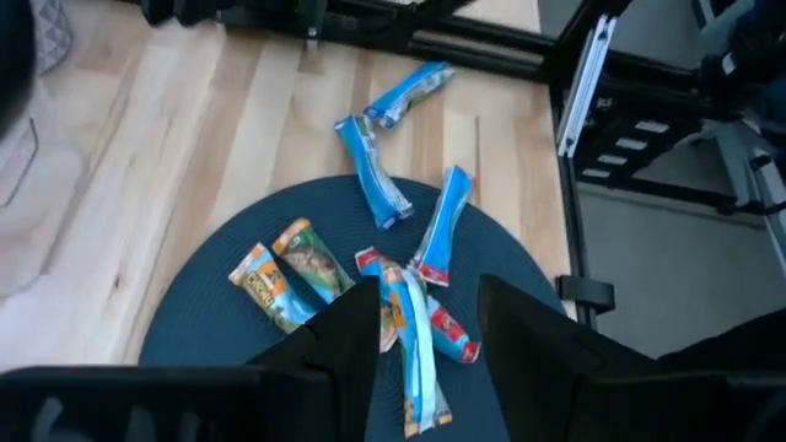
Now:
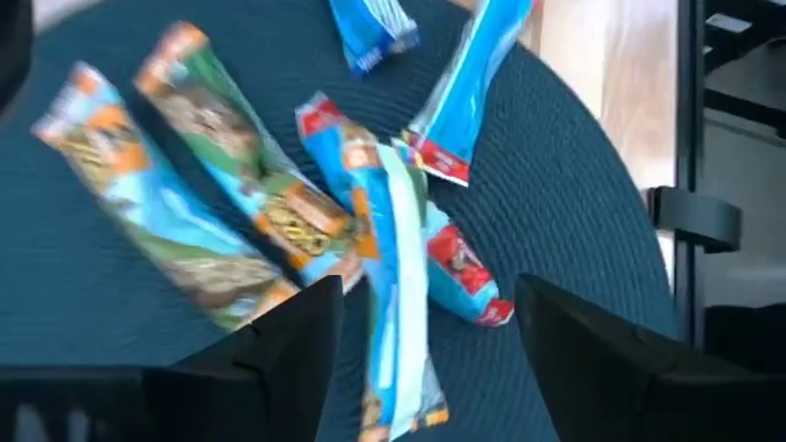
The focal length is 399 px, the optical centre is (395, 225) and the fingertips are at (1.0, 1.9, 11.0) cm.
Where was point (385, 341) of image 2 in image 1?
[413, 369]
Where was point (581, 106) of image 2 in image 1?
[507, 233]
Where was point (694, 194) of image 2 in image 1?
[583, 278]
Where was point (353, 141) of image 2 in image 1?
[388, 269]
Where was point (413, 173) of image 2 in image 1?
[419, 282]
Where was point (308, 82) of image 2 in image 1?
[358, 237]
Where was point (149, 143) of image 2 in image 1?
[284, 277]
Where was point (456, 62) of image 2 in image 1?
[434, 219]
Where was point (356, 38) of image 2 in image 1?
[381, 214]
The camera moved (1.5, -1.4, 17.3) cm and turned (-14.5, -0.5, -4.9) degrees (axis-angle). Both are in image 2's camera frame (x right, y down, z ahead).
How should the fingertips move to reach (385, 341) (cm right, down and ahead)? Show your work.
In image 1: (413, 369)
Lens distortion: small
With the camera's turn undone = (413, 369) rotated by (14.5, 0.5, 4.9) degrees = (408, 264)
Shift in y = 264 - 341 = -77 px
Pixels from centre = 264 - 225 = 39 px
Depth = (focal length * move down - pixels from centre * move ahead) / shift = (399 * (-1.4) - 39 * 17.3) / (-77) = (-558.6 - 674.7) / (-77) = -1233.3 / (-77) = 16.0 cm
Right of the camera = (x - centre x) * depth / focal length = (385 - 395) * 16.0 / 399 = -0.4 cm
Down from the camera = (y - centre y) * depth / focal length = (341 - 225) * 16.0 / 399 = 4.7 cm
From the fingertips = (right, down, depth) - fingertips = (-0.4, 4.7, 16.0) - (1.0, 1.9, 11.0) = (-1.4, 2.8, 5.0) cm
Would closing now pinch that exact spot? no
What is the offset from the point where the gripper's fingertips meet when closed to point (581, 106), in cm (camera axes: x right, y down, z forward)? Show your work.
In image 1: (507, 233)
Lens distortion: small
With the camera's turn undone = (507, 233) rotated by (14.5, 0.5, 4.9) degrees = (517, 140)
Shift in x = 517 - 581 = -64 px
Pixels from centre = 517 - 395 = 122 px
Depth = (focal length * move right - pixels from centre * move ahead) / shift = (399 * 1.5 - 122 * 17.3) / (-64) = (598.5 - 2110.6) / (-64) = -1512.1 / (-64) = 23.6 cm
Right of the camera = (x - centre x) * depth / focal length = (581 - 395) * 23.6 / 399 = 11.0 cm
Down from the camera = (y - centre y) * depth / focal length = (106 - 225) * 23.6 / 399 = -7.0 cm
From the fingertips = (right, down, depth) - fingertips = (11.0, -7.0, 23.6) - (1.0, 1.9, 11.0) = (10.0, -8.9, 12.6) cm
Would closing now pinch that exact spot? no
